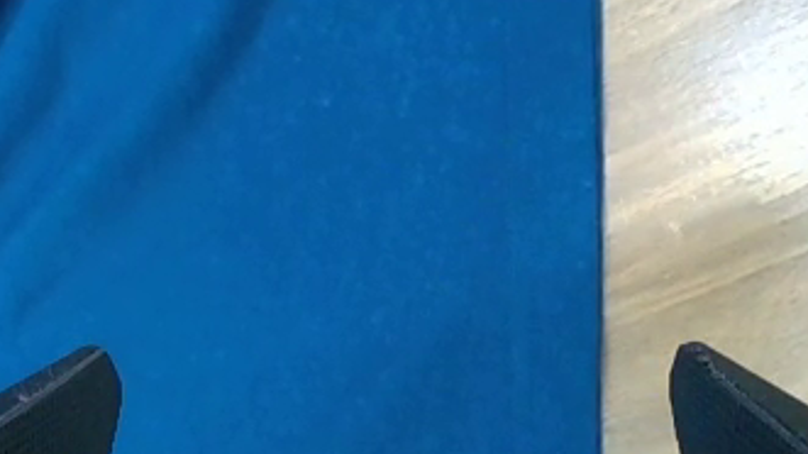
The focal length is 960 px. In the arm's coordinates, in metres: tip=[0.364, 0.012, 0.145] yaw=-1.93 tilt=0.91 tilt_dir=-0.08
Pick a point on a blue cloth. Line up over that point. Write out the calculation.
Blue cloth: at (130, 3)
Where the gripper would land: (558, 305)
Gap right in the picture ≈ -0.137 m
Gap up in the picture ≈ 0.096 m
Picture right, in the arm's axes = (cos(yaw), sin(yaw)) = (cos(-1.93), sin(-1.93)) = (-0.352, -0.936)
Picture up, in the arm's axes = (-sin(yaw), cos(yaw)) = (0.936, -0.352)
Move = gap right × picture right + gap up × picture up = -0.137 × (-0.352, -0.936) + 0.096 × (0.936, -0.352) = (0.138, 0.094) m
Target = tip + move = (0.364, 0.012) + (0.138, 0.094) = (0.502, 0.106) m
Length of the move = √(0.138² + 0.094²) = 0.167 m
Lined up before the move (within 0.02 m)? 0.167 ≥ 0.02, so no
